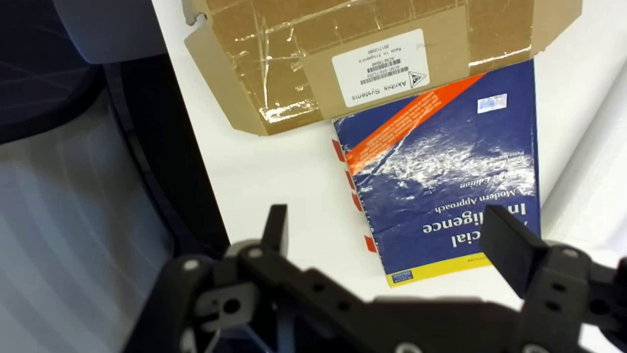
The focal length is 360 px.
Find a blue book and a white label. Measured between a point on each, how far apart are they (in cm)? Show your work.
Blue book: at (441, 172), depth ≈ 35.8 cm
White label: at (381, 68), depth ≈ 30.1 cm
Difference in the image plane ≈ 11.1 cm
Depth difference = 35.8 - 30.1 = 5.7 cm
Distance = √(difference in the image plane² + depth difference²) = √(11.1² + 5.7²) = 12.5 cm
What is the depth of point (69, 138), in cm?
51.5
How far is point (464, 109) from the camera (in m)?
0.324
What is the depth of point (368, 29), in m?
0.288
